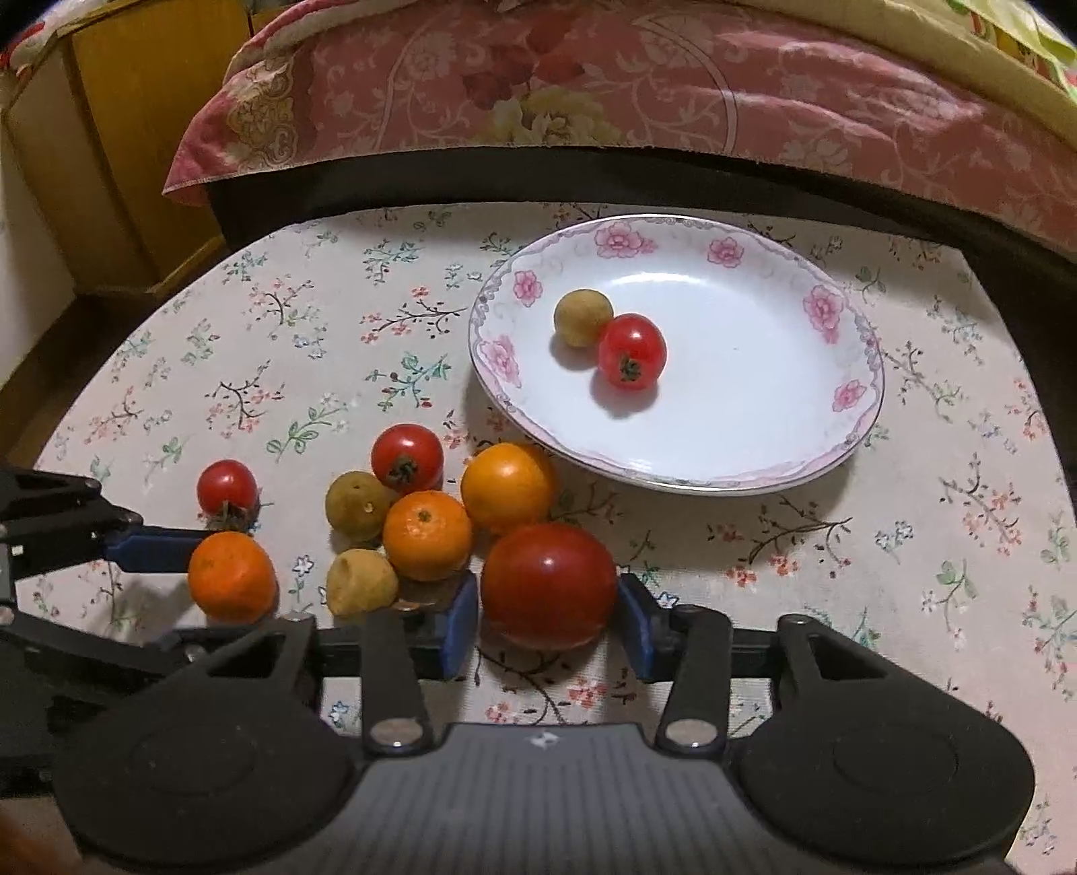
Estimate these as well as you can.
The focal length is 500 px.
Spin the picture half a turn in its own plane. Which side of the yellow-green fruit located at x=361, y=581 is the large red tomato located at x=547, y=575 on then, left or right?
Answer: left
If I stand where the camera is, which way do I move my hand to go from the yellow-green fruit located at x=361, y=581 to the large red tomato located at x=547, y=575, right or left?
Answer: right
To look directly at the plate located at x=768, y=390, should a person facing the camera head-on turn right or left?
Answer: left
